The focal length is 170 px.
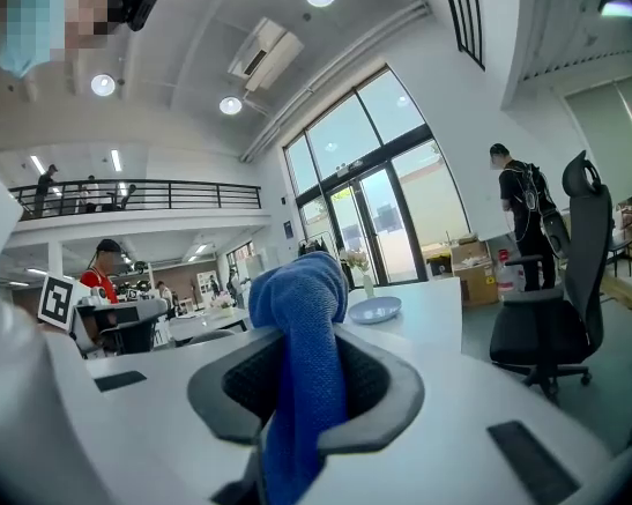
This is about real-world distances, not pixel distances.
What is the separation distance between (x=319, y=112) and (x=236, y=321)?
15.166 ft

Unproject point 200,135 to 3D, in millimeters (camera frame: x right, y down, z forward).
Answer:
(-3285, -3263, 3734)

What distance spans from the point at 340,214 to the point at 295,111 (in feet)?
9.630

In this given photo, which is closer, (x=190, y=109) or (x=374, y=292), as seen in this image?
(x=374, y=292)

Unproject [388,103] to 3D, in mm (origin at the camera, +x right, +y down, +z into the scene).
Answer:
(1461, -2873, 2575)

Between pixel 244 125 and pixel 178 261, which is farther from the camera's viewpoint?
pixel 178 261

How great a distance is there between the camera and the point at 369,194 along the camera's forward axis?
10.797 feet

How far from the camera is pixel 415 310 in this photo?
655 mm

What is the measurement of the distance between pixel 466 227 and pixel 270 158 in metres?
4.964

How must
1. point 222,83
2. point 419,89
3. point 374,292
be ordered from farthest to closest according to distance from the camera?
1. point 222,83
2. point 419,89
3. point 374,292

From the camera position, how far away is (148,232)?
2775mm

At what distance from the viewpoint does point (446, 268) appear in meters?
2.294

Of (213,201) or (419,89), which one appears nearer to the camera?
(419,89)

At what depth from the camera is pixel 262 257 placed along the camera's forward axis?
494.2 cm

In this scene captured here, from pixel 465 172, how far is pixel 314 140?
3.413 metres

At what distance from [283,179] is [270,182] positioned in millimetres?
571

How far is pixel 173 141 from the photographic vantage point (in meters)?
3.261

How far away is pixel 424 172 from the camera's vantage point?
2546 mm

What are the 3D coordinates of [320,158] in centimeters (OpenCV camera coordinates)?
(12.3, -227.1, 387.8)

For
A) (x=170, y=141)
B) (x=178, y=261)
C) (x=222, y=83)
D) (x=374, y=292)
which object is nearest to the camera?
(x=374, y=292)

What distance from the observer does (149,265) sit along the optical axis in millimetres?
2742

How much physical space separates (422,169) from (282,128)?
3.718 meters

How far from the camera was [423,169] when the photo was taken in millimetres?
2542
